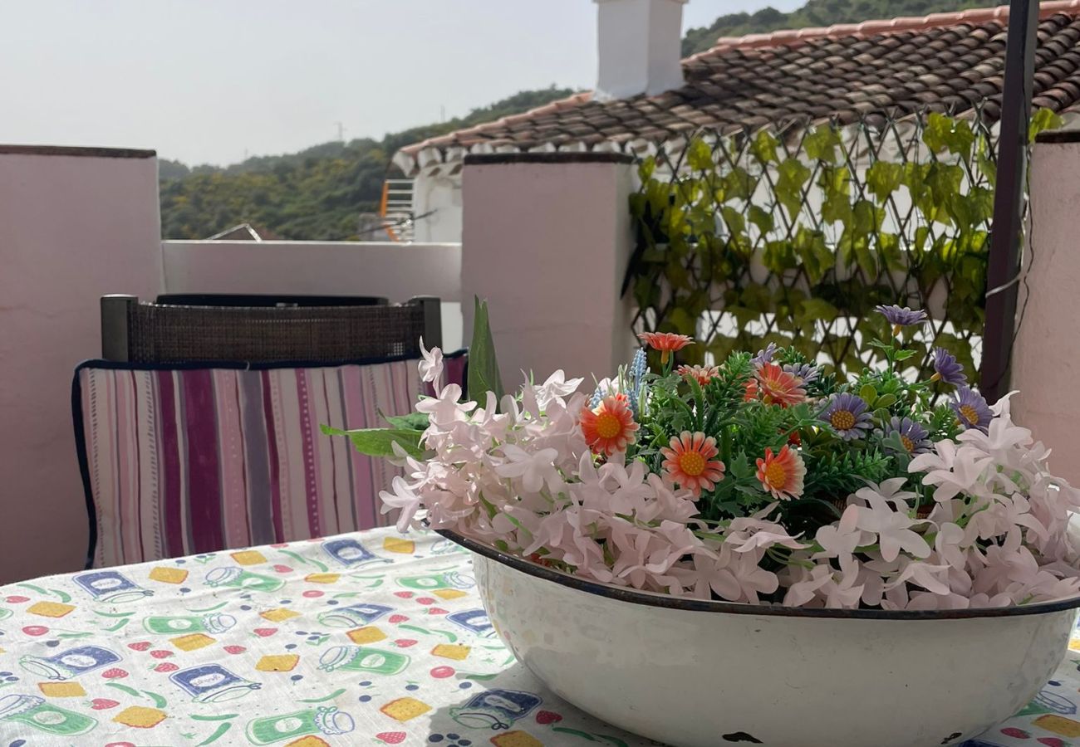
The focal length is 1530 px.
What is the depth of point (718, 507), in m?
1.286
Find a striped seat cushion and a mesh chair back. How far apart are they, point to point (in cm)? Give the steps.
Striped seat cushion: at (231, 455), depth: about 194.9 cm
Mesh chair back: at (263, 331), depth: about 198.8 cm
Difference in the image plane: about 16.2 cm
Depth difference = 198.8 - 194.9 = 3.9 cm
Straight-line distance = sqrt(difference in the image plane^2 + depth difference^2) = sqrt(16.2^2 + 3.9^2) = 16.7 cm
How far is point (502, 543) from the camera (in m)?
1.326
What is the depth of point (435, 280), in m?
2.719
